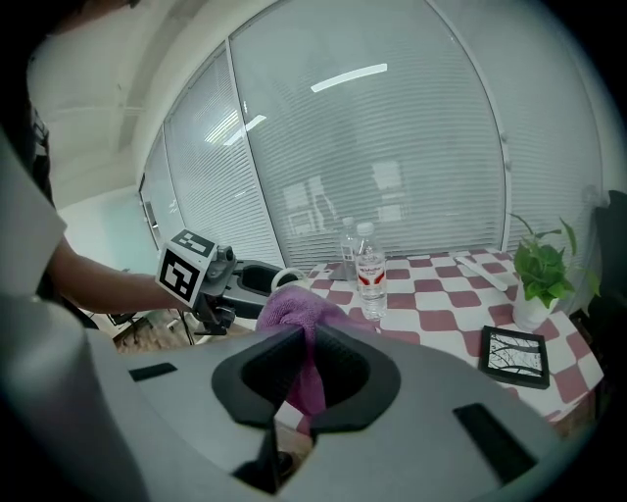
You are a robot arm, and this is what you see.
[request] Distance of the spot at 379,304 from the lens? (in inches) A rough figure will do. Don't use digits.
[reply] twelve inches
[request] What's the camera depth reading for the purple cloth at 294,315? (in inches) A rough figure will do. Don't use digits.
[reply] four inches
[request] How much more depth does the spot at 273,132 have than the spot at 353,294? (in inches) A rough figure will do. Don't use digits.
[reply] six inches
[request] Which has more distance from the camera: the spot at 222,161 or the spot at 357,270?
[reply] the spot at 222,161
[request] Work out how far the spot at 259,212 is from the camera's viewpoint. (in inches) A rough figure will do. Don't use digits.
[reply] thirty-one inches
